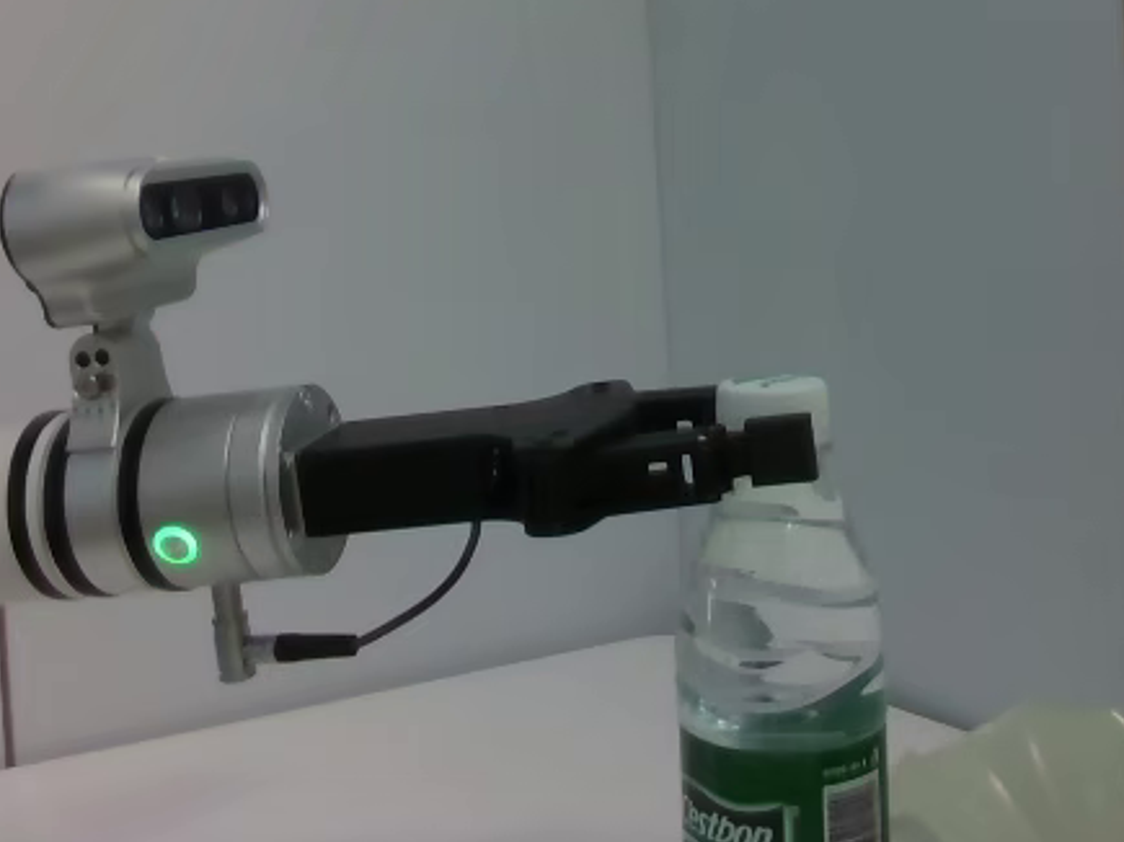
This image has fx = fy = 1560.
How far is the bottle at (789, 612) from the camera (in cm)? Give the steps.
Physical size ≈ 5.3 cm
Edge pixels: (686, 612), (877, 612)
Size in the image = 877 - 686 = 191 px
Depth = focal length · physical size / size in the image = 1560 · 5.3 / 191 = 43.3 cm
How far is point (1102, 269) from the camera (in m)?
0.662
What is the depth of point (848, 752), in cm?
42.1
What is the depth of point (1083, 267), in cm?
67.1
